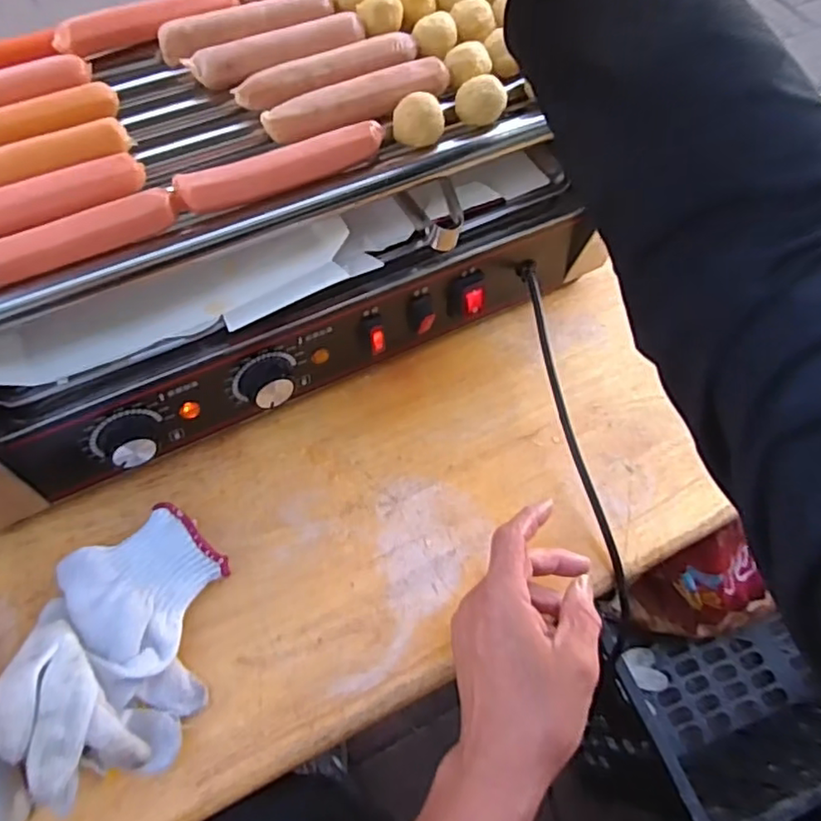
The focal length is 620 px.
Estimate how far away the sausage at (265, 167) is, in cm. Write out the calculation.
Endpoints: (174, 202), (382, 141)
Real size ≈ 13.7 cm
Apparent size = √((382 - 174)² + (202 - 141)²) = 217 px
Distance = focal length × real size / apparent size = 620 × 13.7 / 217 = 39.1 cm
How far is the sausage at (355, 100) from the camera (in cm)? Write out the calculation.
Endpoints: (265, 131), (448, 74)
Real size ≈ 13.0 cm
Apparent size = √((448 - 265)² + (131 - 74)²) = 192 px
Distance = focal length × real size / apparent size = 620 × 13.0 / 192 = 42.0 cm
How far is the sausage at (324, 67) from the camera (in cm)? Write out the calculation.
Endpoints: (235, 102), (413, 39)
Real size ≈ 13.2 cm
Apparent size = √((413 - 235)² + (102 - 39)²) = 189 px
Distance = focal length × real size / apparent size = 620 × 13.2 / 189 = 43.3 cm
